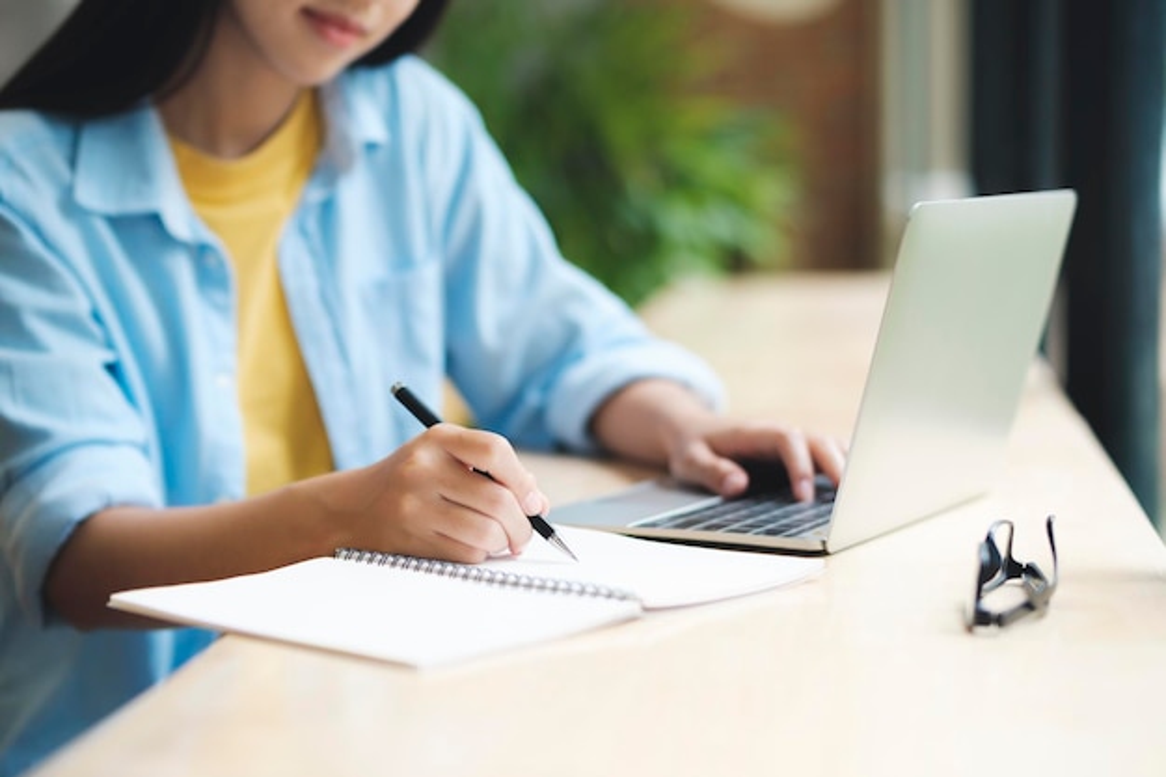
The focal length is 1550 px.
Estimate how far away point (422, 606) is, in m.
0.846
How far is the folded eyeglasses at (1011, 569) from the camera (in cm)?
85.7
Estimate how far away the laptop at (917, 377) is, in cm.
102.7
